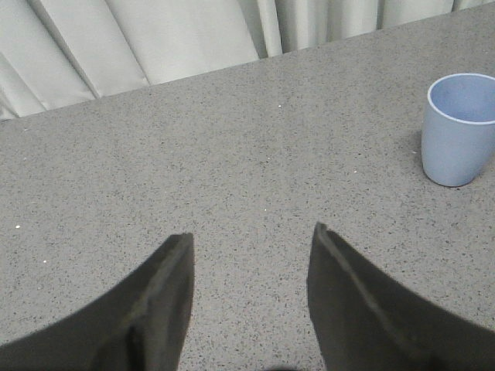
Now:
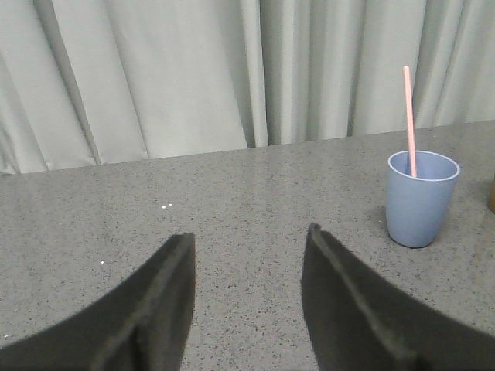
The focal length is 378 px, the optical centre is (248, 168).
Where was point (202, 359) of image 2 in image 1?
[225, 336]
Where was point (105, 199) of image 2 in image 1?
[110, 145]
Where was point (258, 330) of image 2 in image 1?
[281, 301]
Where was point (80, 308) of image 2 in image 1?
[101, 282]
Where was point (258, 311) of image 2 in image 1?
[280, 277]
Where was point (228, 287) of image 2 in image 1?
[247, 249]
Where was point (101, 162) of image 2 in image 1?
[100, 95]
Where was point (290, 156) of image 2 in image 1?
[308, 67]
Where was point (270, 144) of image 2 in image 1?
[284, 52]
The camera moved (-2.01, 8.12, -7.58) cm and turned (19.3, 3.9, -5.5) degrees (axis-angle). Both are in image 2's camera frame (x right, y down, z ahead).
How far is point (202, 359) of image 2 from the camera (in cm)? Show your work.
Same point in image 1: (225, 336)
Lens distortion: small
Corrected for the turn = (225, 336) rotated by (-19.3, -3.9, 5.5) degrees = (162, 521)
Disparity in y = 521 − 359 = 162 px
Pixels from centre = 521 − 168 = 353 px
Depth = (focal length × move down − pixels from centre × move ahead) / disparity = (378 × 8.12 − 353 × (-7.58)) / 162 = (3069.36 − (-2675.74)) / 162 = 5745.1 / 162 = 35.5 cm
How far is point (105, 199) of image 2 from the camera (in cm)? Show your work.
Same point in image 1: (110, 145)
Lens distortion: small
Corrected for the turn = (110, 145) rotated by (-19.3, -3.9, 5.5) degrees = (72, 261)
Disparity in y = 261 − 199 = 62 px
Pixels from centre = 261 − 168 = 93 px
Depth = (focal length × move down − pixels from centre × move ahead) / disparity = (378 × 8.12 − 93 × (-7.58)) / 62 = (3069.36 − (-704.94)) / 62 = 3774.3 / 62 = 60.9 cm
